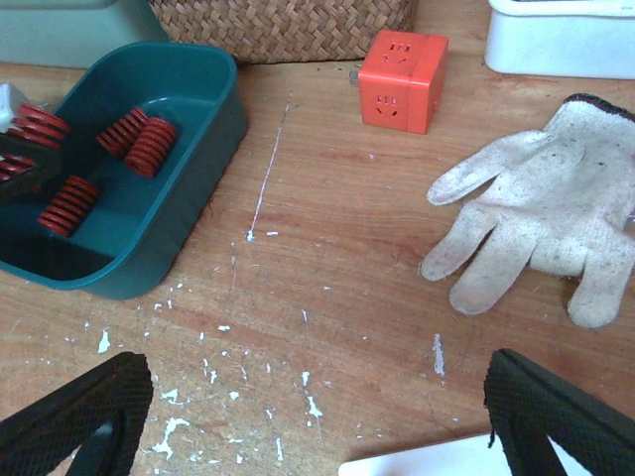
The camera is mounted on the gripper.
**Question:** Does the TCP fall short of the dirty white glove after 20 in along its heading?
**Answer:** no

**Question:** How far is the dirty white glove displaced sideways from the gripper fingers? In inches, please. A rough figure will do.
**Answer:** right 6 in

